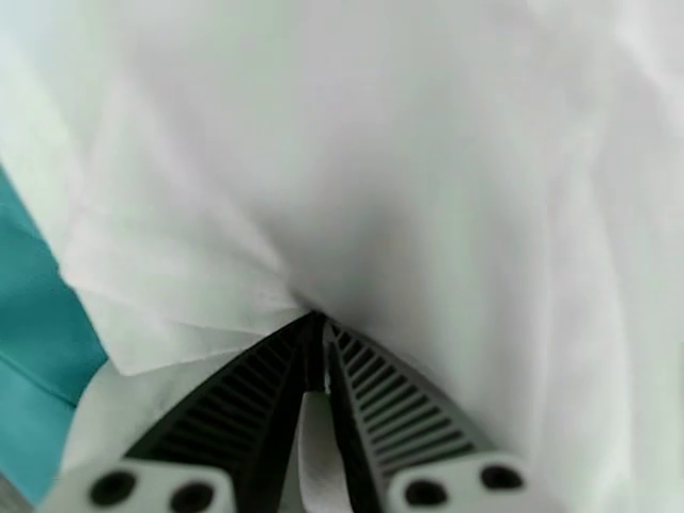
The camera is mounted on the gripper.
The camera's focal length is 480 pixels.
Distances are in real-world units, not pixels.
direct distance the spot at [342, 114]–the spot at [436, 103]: 0.024 metres
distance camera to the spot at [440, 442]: 0.084 metres
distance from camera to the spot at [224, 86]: 0.124 metres
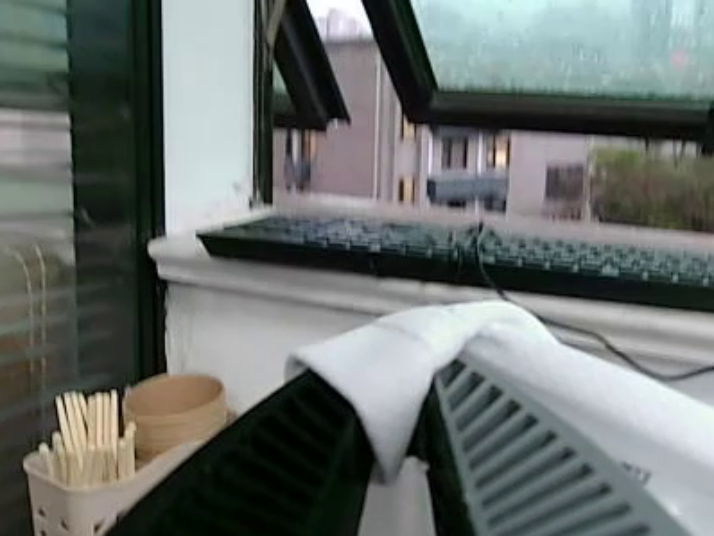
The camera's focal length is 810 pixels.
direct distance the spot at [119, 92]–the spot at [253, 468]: 0.783 metres
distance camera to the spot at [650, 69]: 0.712 metres
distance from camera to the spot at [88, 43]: 0.788 metres
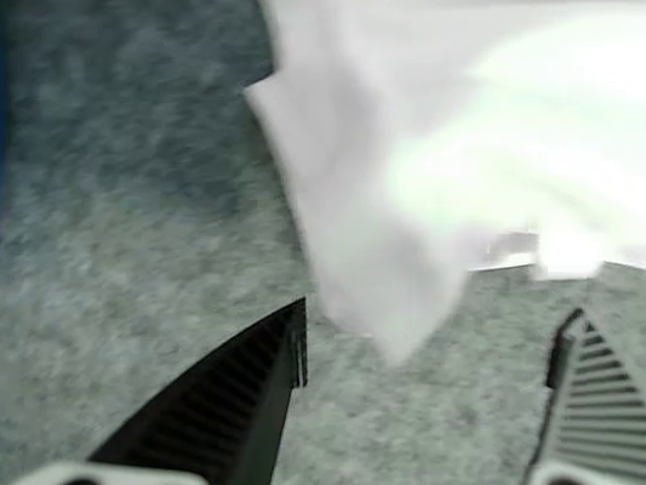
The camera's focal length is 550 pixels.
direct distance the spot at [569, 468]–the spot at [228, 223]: 0.094 metres
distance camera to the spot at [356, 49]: 0.135 metres
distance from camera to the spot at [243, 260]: 0.144 metres
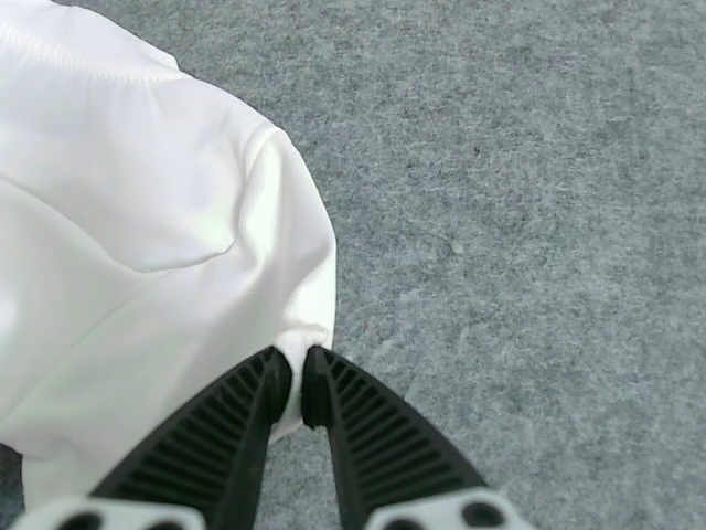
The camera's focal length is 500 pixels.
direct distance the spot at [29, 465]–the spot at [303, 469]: 0.079 metres
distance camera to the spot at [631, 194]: 0.190 metres
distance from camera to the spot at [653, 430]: 0.162 metres
